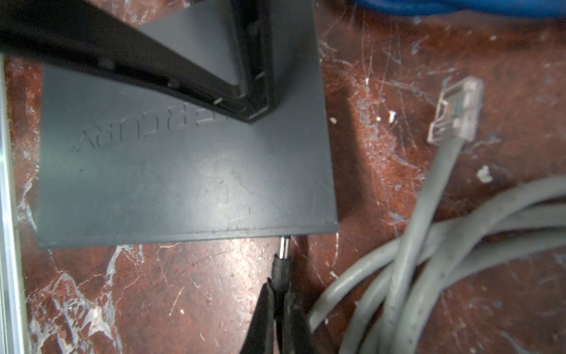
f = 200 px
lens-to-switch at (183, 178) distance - 9.2 cm
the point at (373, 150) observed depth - 9.3 cm
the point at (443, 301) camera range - 8.2 cm
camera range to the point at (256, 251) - 10.4 cm
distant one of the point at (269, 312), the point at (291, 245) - the point at (291, 245)
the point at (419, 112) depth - 9.0 cm
